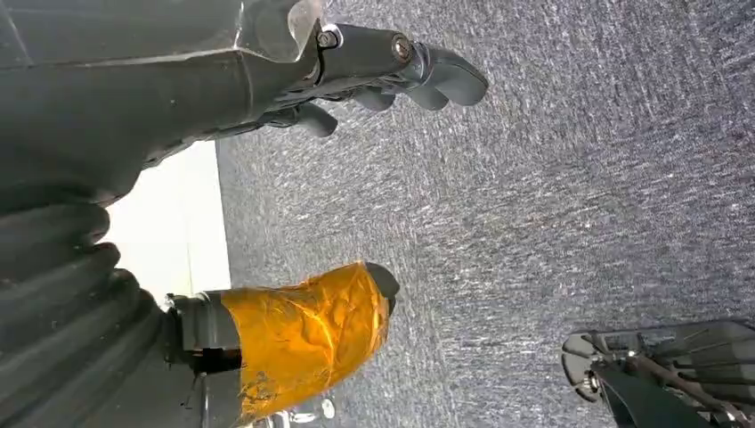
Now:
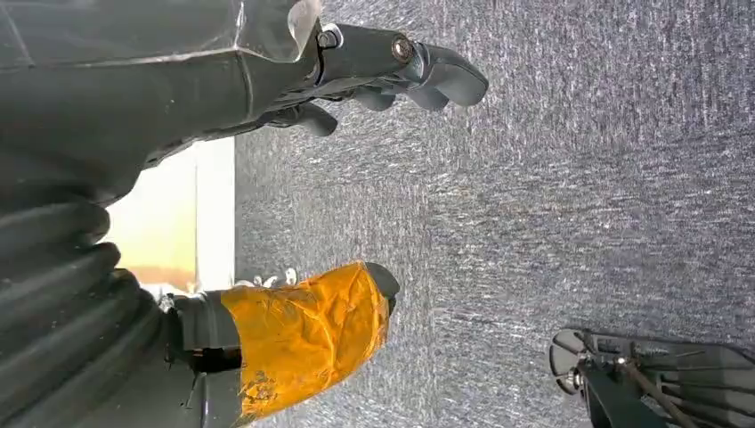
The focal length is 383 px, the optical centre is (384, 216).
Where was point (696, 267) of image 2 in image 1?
[679, 247]
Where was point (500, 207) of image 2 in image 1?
[486, 227]
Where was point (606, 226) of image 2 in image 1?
[587, 225]
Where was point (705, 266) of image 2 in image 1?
[687, 245]
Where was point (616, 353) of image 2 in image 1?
[626, 349]
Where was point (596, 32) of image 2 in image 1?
[538, 53]
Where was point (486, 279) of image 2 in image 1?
[486, 300]
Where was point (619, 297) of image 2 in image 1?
[615, 292]
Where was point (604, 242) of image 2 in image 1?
[588, 241]
